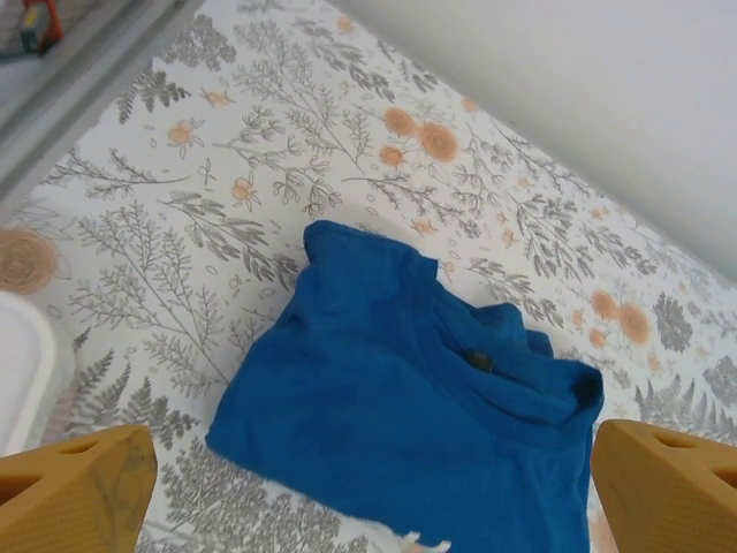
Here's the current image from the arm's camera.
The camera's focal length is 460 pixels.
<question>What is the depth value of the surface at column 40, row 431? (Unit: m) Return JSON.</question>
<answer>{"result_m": 0.176}</answer>
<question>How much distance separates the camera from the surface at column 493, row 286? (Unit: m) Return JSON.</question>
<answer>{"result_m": 0.389}</answer>
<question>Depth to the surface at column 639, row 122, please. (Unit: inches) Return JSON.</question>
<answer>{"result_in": 17.3}</answer>
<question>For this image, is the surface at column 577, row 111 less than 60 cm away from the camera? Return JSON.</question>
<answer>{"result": true}</answer>
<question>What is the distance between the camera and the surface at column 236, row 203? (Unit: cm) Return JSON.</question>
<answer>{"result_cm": 32.0}</answer>
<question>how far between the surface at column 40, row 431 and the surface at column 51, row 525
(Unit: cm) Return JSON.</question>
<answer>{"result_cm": 13.9}</answer>
